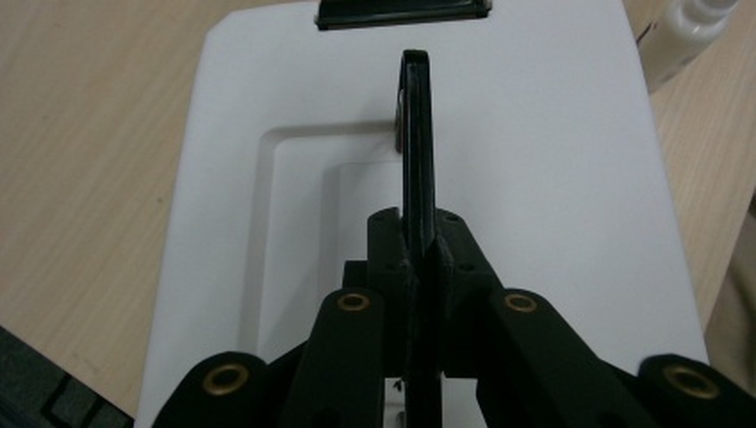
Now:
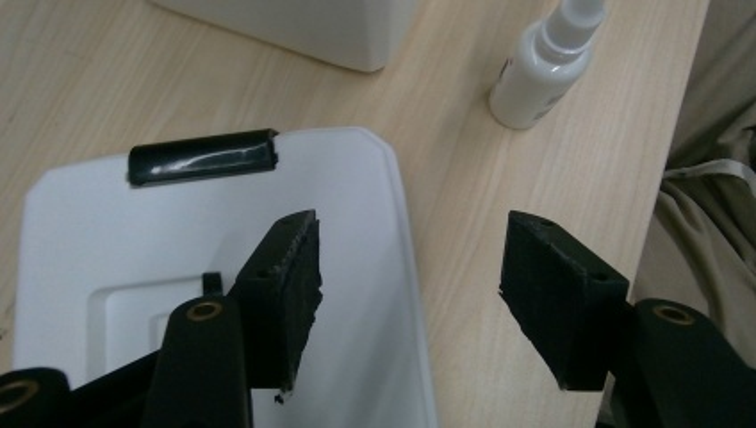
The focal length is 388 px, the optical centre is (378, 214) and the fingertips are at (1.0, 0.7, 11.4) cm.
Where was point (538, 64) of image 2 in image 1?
[682, 23]
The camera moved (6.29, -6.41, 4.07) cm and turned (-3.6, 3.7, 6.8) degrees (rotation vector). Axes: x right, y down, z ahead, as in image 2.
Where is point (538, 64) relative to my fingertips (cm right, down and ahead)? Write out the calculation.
Match in image 1: (682, 23)
Lens distortion: small
Corrected for the turn = (682, 23) rotated by (3.6, -3.7, -6.8) degrees = (628, -32)
Parallax in y = -32 - 64 = -96 px
Pixels from centre = -32 - 214 = -246 px
Depth = (focal length * move down - pixels from centre * move ahead) / parallax = (388 * (-6.41) - (-246) * 4.07) / (-96) = (-2487.08 - (-1001.22)) / (-96) = -1485.86 / (-96) = 15.5 cm
Right of the camera = (x - centre x) * depth / focal length = (538 - 378) * 15.5 / 388 = 6.4 cm
Down from the camera = (y - centre y) * depth / focal length = (64 - 214) * 15.5 / 388 = -6.0 cm
Offset = (right, down, depth) - fingertips = (6.4, -6.0, 15.5) - (1.0, 0.7, 11.4) = (5.4, -6.7, 4.1) cm
Between the fingers? no
